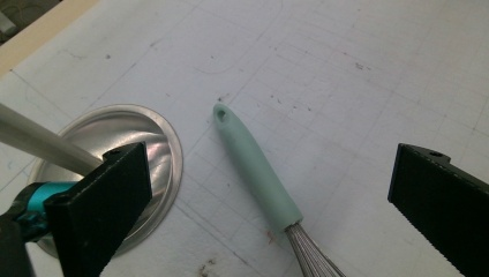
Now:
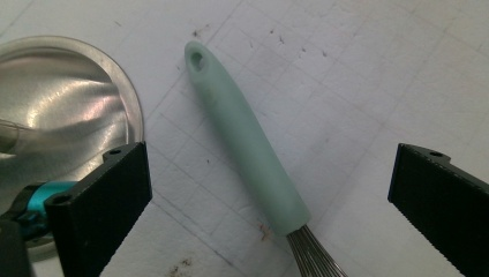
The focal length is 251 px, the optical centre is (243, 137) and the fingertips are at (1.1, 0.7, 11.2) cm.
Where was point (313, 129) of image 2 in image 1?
[304, 160]
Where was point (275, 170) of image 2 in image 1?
[275, 184]
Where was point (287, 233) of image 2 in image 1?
[285, 228]
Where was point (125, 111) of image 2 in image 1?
[170, 153]
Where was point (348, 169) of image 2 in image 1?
[332, 187]
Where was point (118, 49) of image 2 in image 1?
[167, 110]
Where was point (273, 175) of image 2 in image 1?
[274, 188]
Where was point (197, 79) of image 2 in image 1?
[221, 127]
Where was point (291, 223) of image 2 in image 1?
[287, 220]
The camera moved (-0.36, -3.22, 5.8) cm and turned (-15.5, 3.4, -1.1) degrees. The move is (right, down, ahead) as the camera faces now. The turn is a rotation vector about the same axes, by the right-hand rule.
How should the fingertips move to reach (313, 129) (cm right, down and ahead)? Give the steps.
Match in image 1: (304, 160)
Lens distortion: small
With the camera's turn undone = (304, 160) rotated by (15.5, -3.4, 1.1) degrees = (289, 93)
Parallax in y = 93 - 129 = -36 px
Pixels from centre = 93 - 137 = -44 px
Depth = (focal length * move down - pixels from centre * move ahead) / parallax = (251 * (-3.22) - (-44) * 5.8) / (-36) = (-808.22 - (-255.2)) / (-36) = -553.02 / (-36) = 15.4 cm
Right of the camera = (x - centre x) * depth / focal length = (313 - 243) * 15.4 / 251 = 4.3 cm
Down from the camera = (y - centre y) * depth / focal length = (129 - 137) * 15.4 / 251 = -0.5 cm
Offset = (right, down, depth) - fingertips = (4.3, -0.5, 15.4) - (1.1, 0.7, 11.2) = (3.2, -1.2, 4.2) cm
Between the fingers? no
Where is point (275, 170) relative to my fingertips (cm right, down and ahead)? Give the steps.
Match in image 1: (275, 184)
Lens distortion: small
With the camera's turn undone = (275, 184) rotated by (15.5, -3.4, 1.1) degrees = (259, 116)
Parallax in y = 116 - 170 = -54 px
Pixels from centre = 116 - 137 = -21 px
Depth = (focal length * move down - pixels from centre * move ahead) / parallax = (251 * (-3.22) - (-21) * 5.8) / (-54) = (-808.22 - (-121.8)) / (-54) = -686.42 / (-54) = 12.7 cm
Right of the camera = (x - centre x) * depth / focal length = (275 - 243) * 12.7 / 251 = 1.6 cm
Down from the camera = (y - centre y) * depth / focal length = (170 - 137) * 12.7 / 251 = 1.7 cm
Offset = (right, down, depth) - fingertips = (1.6, 1.7, 12.7) - (1.1, 0.7, 11.2) = (0.5, 1.0, 1.5) cm
Between the fingers? maybe
